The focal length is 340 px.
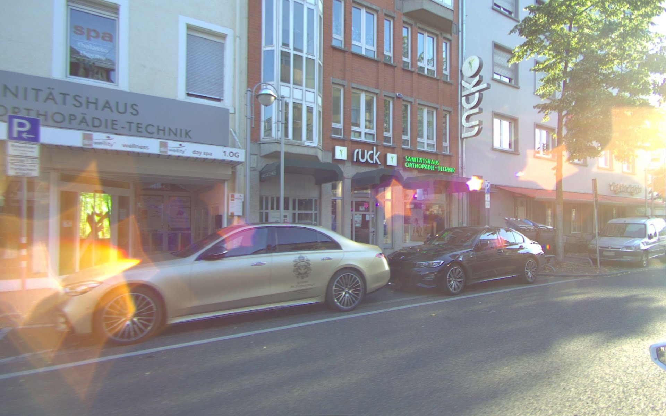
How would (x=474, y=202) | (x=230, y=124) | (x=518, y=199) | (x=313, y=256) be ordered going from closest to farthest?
(x=313, y=256) → (x=230, y=124) → (x=474, y=202) → (x=518, y=199)

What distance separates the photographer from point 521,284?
803 centimetres

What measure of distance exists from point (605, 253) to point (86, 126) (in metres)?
16.3

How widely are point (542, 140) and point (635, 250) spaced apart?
810 cm

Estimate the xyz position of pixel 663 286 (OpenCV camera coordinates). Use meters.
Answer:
(7.50, 1.68, 7.82)

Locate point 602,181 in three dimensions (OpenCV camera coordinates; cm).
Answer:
(1658, -174, 2120)

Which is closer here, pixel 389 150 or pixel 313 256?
pixel 313 256

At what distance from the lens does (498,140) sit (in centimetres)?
1605

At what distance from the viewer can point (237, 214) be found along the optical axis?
945cm

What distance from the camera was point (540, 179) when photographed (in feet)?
57.7

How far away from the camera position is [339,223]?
1125 centimetres

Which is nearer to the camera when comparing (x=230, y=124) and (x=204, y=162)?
(x=204, y=162)

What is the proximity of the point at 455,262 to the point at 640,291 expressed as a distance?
12.7 ft

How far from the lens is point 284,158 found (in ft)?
28.7

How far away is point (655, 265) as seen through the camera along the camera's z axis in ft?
38.4

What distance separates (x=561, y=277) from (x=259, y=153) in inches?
347

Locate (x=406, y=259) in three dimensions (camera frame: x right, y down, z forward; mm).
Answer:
(1559, 1048, 7526)

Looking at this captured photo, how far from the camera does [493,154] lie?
15.5m

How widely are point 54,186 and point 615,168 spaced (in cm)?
2844

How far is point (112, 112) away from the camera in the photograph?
22.9ft

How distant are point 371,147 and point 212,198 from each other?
540cm

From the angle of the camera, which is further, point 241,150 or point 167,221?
point 167,221

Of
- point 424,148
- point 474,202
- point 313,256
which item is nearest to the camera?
point 313,256
